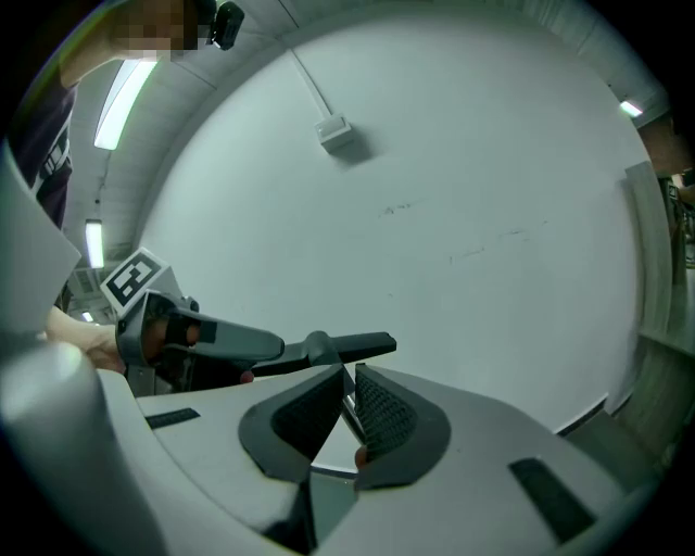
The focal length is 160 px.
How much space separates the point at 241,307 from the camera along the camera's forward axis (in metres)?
0.555

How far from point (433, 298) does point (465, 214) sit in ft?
0.686

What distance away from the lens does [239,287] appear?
54.7cm

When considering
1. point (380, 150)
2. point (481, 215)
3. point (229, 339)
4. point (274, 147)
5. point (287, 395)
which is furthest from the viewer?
point (274, 147)

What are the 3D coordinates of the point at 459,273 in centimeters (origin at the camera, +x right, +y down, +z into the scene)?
(25.6, -1.3, 33.4)

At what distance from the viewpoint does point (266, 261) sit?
1.609 ft

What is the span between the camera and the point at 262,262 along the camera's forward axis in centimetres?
49.6

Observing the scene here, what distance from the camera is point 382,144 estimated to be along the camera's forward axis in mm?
348

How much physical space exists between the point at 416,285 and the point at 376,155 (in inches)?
13.39

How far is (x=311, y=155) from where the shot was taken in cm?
40.5

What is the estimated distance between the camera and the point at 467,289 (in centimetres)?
33.2

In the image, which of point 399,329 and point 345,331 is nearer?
point 399,329

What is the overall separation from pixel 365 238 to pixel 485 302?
33.2 cm

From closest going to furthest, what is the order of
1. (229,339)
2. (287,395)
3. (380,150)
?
(287,395) → (229,339) → (380,150)

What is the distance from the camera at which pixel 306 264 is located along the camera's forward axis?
1.465 feet

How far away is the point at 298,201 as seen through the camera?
0.433m

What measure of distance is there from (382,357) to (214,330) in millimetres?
402

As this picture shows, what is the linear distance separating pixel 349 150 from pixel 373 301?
407mm

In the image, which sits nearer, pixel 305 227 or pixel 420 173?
pixel 420 173

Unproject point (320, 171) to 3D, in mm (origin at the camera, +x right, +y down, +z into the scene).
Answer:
(-76, -299, 403)

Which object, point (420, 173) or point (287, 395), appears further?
point (420, 173)

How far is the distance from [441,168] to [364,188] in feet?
0.641

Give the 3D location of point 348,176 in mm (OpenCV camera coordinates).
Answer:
(-1, -265, 384)
